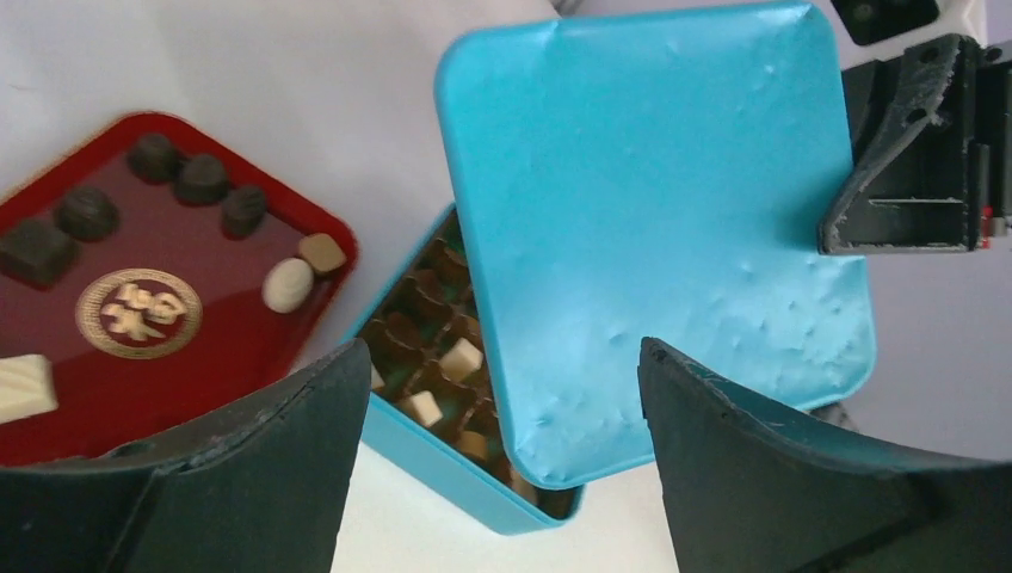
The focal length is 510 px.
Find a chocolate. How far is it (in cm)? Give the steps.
Position in the image: (86, 214)
Edges: (68, 234), (106, 196)
Size in pixels = sqrt((106 - 68)^2 + (234 - 196)^2) = 54 px
Actual size ≈ 2.8 cm
Depth = focal length * actual size / size in pixels = 510 * 2.8 / 54 = 26.4 cm
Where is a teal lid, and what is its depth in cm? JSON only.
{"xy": [648, 137], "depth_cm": 20.8}
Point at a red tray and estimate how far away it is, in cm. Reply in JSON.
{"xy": [128, 396], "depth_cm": 26.7}
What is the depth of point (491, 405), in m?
0.348
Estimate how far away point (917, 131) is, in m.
0.226
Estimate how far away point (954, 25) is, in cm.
25.0
